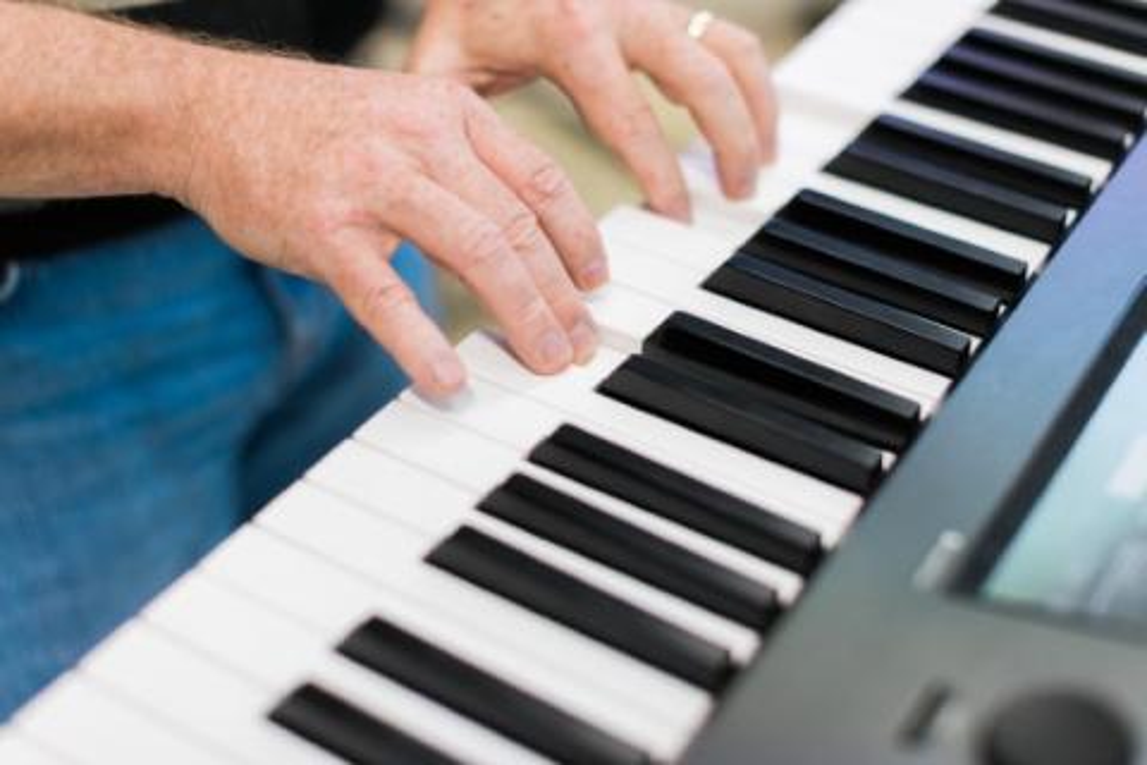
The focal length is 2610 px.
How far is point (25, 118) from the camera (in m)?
0.78
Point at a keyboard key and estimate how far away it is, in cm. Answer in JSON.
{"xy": [670, 438], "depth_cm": 72.5}
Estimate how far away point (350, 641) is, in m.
0.66
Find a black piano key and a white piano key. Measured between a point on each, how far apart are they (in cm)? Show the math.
Black piano key: pixel (581, 608), depth ~ 66.6 cm
White piano key: pixel (457, 637), depth ~ 65.8 cm
Offset in the image plane ~ 3.2 cm
Depth offset = 66.6 - 65.8 = 0.8 cm
Total distance = sqrt(offset in the image plane**2 + depth offset**2) = sqrt(3.2**2 + 0.8**2) = 3.3 cm
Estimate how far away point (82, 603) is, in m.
0.96
